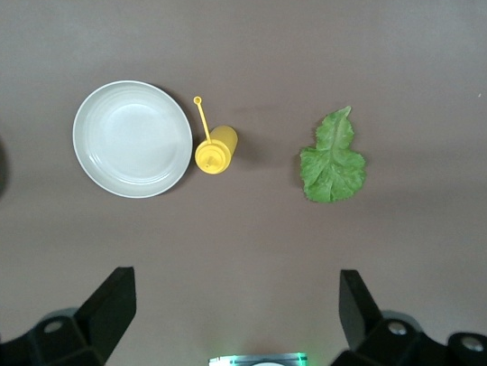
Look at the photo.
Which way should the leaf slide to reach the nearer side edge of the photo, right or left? right
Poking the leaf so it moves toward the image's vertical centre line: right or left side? right
